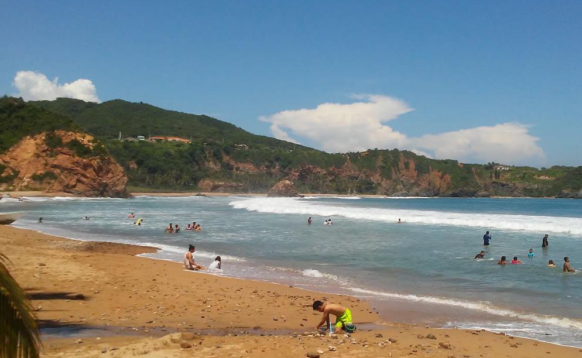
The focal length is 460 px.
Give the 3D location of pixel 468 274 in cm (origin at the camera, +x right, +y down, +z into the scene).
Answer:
(589, 319, 1500)

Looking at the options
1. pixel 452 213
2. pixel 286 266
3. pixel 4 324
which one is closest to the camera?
pixel 4 324

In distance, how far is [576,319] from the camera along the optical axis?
31.6 ft

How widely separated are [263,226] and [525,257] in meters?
18.0

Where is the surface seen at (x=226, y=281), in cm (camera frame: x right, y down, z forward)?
(-181, 290, 1292)

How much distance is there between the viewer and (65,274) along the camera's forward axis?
12.5 meters

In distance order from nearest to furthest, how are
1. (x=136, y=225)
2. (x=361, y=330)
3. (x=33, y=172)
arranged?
1. (x=361, y=330)
2. (x=136, y=225)
3. (x=33, y=172)

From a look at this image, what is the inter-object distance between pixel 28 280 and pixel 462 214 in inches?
1540

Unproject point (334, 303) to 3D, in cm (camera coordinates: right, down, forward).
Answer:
(84, 243, 884)

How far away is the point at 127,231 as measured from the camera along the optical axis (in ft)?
92.4

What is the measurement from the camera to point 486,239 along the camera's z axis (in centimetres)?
2208

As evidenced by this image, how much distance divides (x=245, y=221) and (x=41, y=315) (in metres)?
28.4

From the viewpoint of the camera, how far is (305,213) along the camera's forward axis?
165 feet

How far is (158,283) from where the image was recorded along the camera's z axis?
39.6 feet

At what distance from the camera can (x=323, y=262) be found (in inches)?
685

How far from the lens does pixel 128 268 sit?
46.4 feet

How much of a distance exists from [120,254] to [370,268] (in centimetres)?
943

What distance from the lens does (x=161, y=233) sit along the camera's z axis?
90.3 feet

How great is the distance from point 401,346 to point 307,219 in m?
33.8

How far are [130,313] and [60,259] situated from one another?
7279 mm

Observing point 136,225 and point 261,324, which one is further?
point 136,225

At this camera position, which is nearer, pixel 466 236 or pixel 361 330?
pixel 361 330

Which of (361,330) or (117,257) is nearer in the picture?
(361,330)
